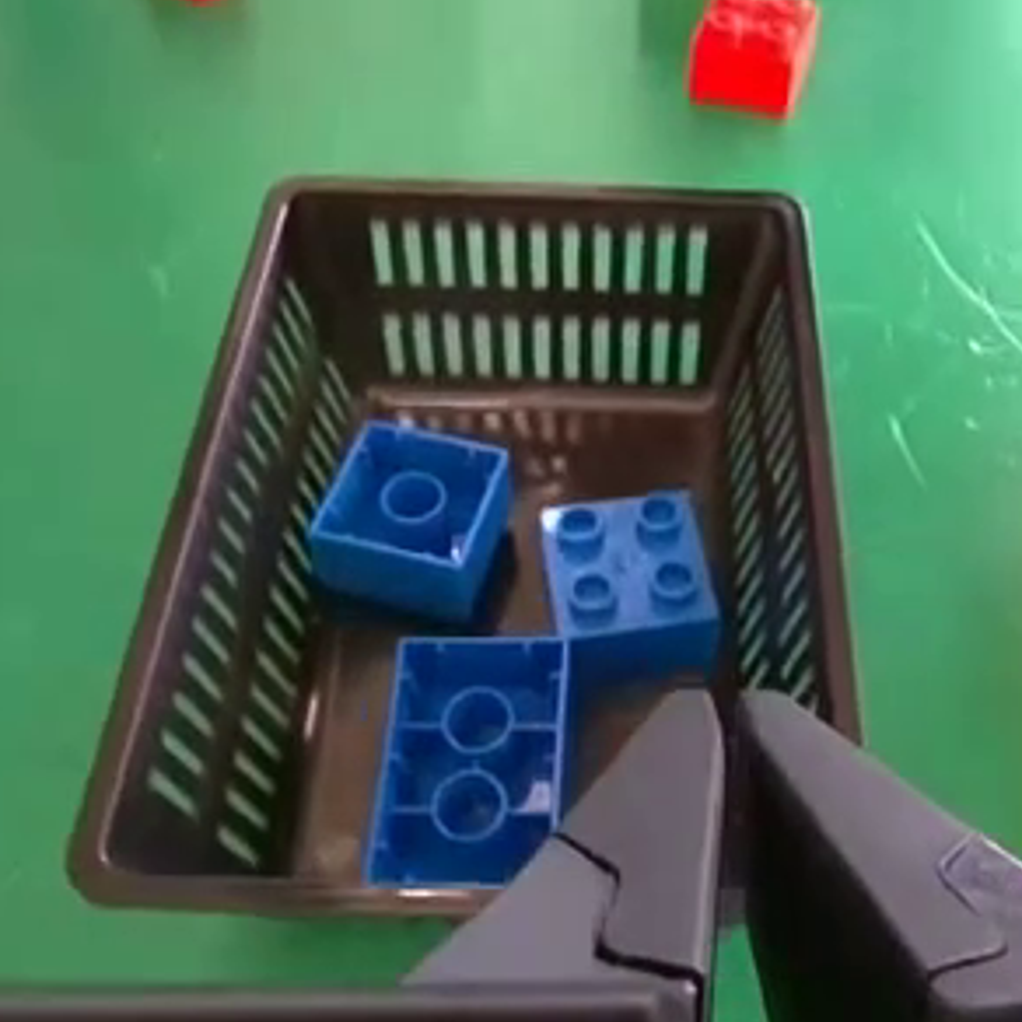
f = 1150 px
Range to the black basket at (572, 323) (m)? Answer: around 0.266 m
What gripper opening do I need for the blue block at (411, 519) (m)? Answer: around 0.035 m
